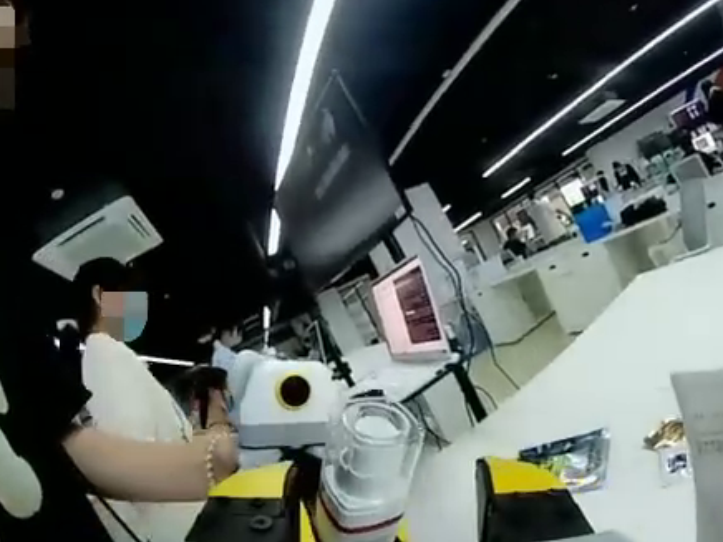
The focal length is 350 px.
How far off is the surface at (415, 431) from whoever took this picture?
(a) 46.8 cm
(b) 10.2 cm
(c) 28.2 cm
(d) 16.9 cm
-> b
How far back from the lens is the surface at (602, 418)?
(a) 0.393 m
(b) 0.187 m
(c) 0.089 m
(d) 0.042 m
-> a
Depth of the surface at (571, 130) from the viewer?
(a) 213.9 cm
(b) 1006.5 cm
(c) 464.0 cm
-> c
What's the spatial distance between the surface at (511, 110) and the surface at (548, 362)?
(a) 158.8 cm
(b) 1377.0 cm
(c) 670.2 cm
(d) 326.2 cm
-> d
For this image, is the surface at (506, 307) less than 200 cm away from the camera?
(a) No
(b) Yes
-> a
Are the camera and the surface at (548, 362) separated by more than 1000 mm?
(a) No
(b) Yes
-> b
